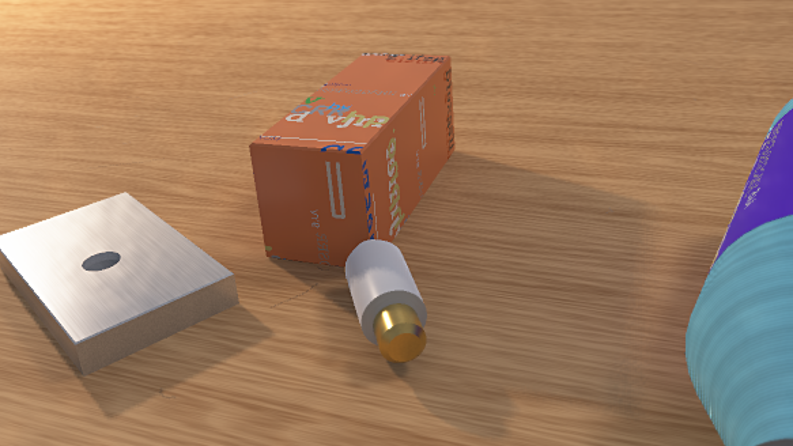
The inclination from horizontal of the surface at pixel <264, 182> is 90°.
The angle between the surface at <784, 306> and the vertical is 52°.
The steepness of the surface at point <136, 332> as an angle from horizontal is 90°.
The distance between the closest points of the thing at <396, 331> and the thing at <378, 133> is 6 mm.
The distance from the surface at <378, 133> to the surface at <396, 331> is 79 mm.
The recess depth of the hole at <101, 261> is 3 mm.
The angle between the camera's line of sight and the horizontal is 29°.
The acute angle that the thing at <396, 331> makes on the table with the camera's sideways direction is 78°.
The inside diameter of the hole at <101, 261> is 13 mm.
